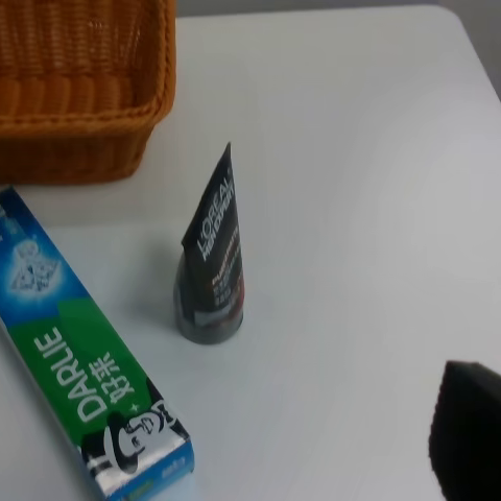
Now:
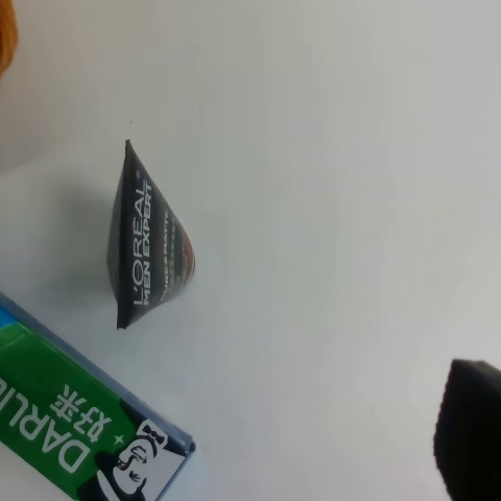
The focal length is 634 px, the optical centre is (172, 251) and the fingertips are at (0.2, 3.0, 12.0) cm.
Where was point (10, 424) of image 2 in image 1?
[51, 368]
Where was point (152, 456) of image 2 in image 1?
[157, 430]
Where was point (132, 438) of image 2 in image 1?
[145, 410]
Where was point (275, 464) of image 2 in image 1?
out of view
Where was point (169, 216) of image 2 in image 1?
[237, 238]
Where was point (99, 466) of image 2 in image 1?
[109, 423]
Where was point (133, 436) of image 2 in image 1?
[147, 409]
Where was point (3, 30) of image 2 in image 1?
[164, 102]
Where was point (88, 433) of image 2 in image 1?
[110, 394]
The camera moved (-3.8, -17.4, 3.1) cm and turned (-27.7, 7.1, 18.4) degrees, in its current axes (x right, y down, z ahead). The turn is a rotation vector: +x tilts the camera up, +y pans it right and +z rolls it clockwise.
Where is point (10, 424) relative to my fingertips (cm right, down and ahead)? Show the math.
In image 1: (51, 368)
Lens distortion: small
Corrected for the turn = (51, 368) rotated by (27.7, -7.1, -18.4) degrees = (-41, 106)
Shift in y = 106 - 424 = -318 px
Pixels from centre = 106 - 251 = -145 px
Depth = (focal length · move down - pixels from centre · move ahead) / shift = (634 · (-17.4) - (-145) · 3.1) / (-318) = (-11031.6 - (-449.5)) / (-318) = -10582.1 / (-318) = 33.3 cm
Right of the camera = (x - centre x) · depth / focal length = (10 - 172) · 33.3 / 634 = -8.5 cm
Down from the camera = (y - centre y) · depth / focal length = (424 - 251) · 33.3 / 634 = 9.1 cm
From the fingertips = (right, down, depth) - fingertips = (-8.5, 9.1, 33.3) - (0.2, 3.0, 12.0) = (-8.7, 6.1, 21.3) cm
Between the fingers? no
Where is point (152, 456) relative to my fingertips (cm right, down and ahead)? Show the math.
In image 1: (157, 430)
Lens distortion: small
Corrected for the turn = (157, 430) rotated by (27.7, -7.1, -18.4) degrees = (86, 131)
Shift in y = 131 - 456 = -325 px
Pixels from centre = 131 - 251 = -120 px
Depth = (focal length · move down - pixels from centre · move ahead) / shift = (634 · (-17.4) - (-120) · 3.1) / (-325) = (-11031.6 - (-372)) / (-325) = -10659.6 / (-325) = 32.8 cm
Right of the camera = (x - centre x) · depth / focal length = (152 - 172) · 32.8 / 634 = -1.0 cm
Down from the camera = (y - centre y) · depth / focal length = (456 - 251) · 32.8 / 634 = 10.6 cm
From the fingertips = (right, down, depth) - fingertips = (-1.0, 10.6, 32.8) - (0.2, 3.0, 12.0) = (-1.2, 7.6, 20.8) cm
Between the fingers? no
